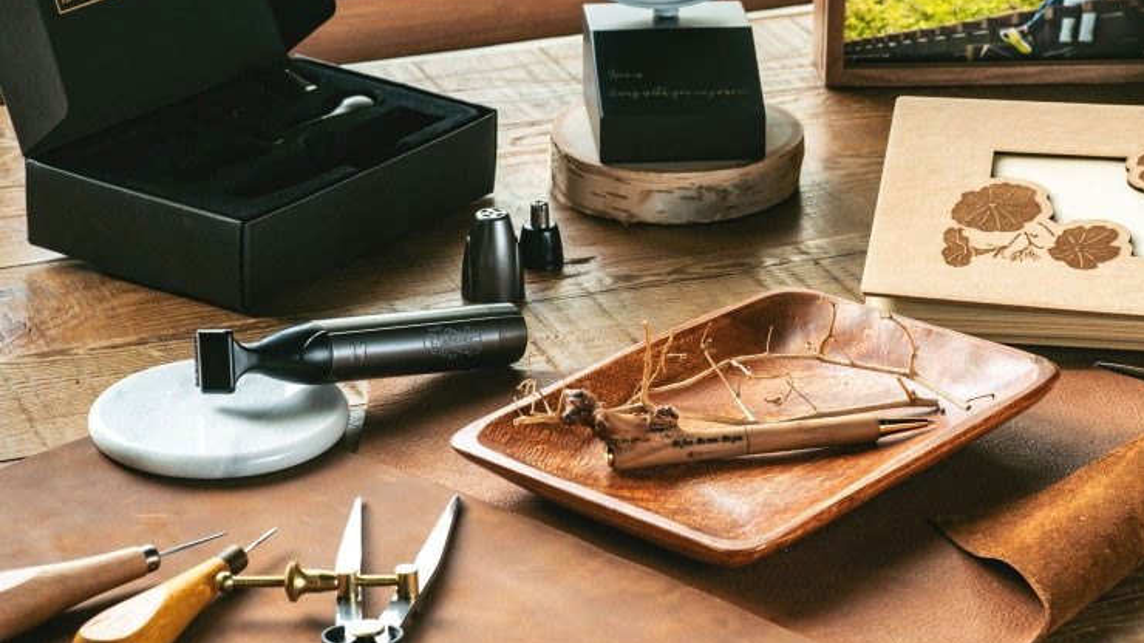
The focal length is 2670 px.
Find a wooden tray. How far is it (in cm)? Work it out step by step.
Position in the image: (766, 483)
Endpoints: (466, 455), (1050, 365)
Apparent size = √((1050 - 466)² + (455 - 365)²) = 591 px
Real size ≈ 20.4 cm
Depth = focal length × real size / apparent size = 2670 × 20.4 / 591 = 92.2 cm
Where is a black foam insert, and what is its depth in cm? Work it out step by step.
Position in the image: (263, 138)
Endpoints: (42, 158), (472, 107)
Apparent size = √((472 - 42)² + (158 - 107)²) = 433 px
Real size ≈ 18.3 cm
Depth = focal length × real size / apparent size = 2670 × 18.3 / 433 = 112.8 cm
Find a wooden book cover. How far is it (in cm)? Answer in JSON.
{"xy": [1143, 231], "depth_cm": 105.0}
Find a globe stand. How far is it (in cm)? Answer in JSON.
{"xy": [656, 53], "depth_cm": 115.2}
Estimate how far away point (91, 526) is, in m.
0.89
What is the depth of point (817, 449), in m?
0.93
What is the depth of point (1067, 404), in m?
0.98
